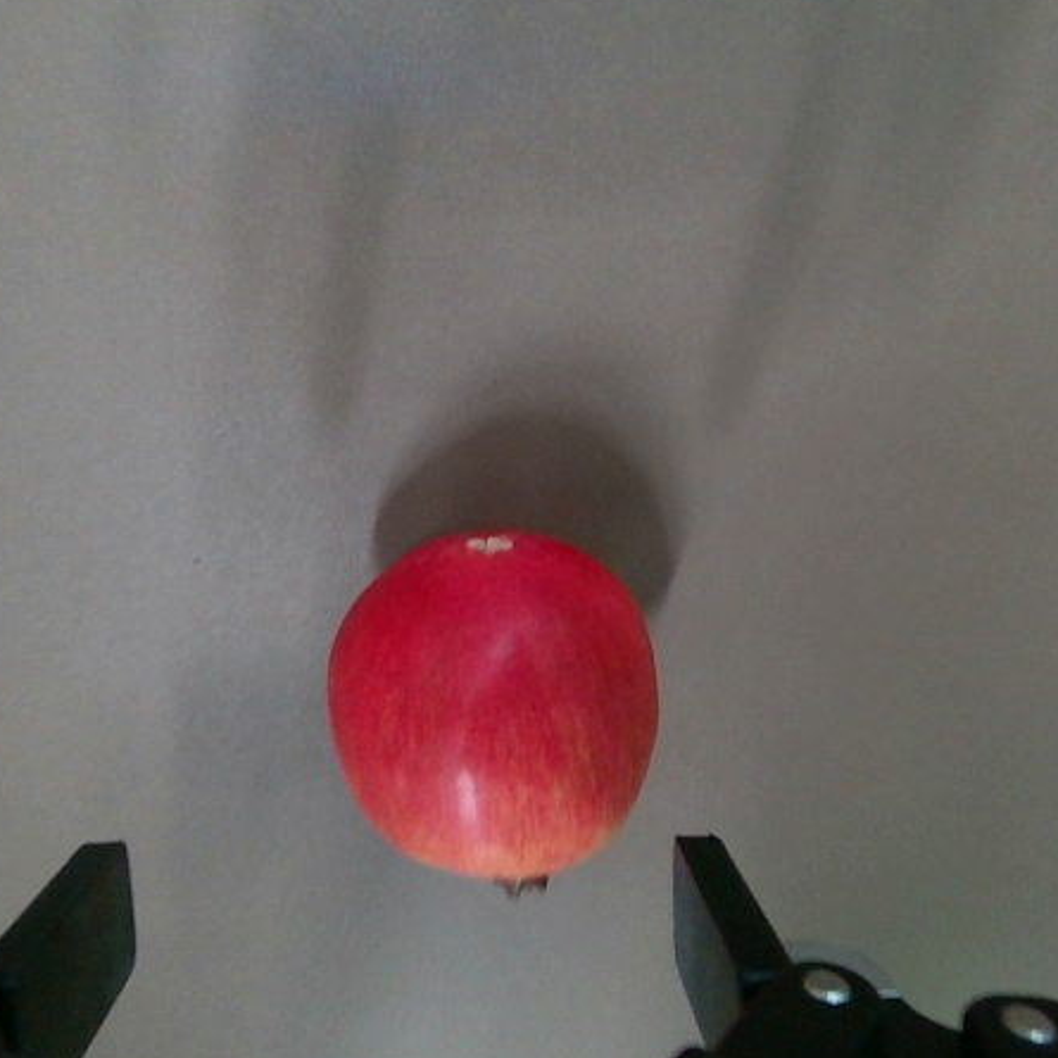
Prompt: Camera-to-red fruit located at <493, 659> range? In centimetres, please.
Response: 18.1 centimetres.

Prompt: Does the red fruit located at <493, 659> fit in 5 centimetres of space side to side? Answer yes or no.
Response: No.

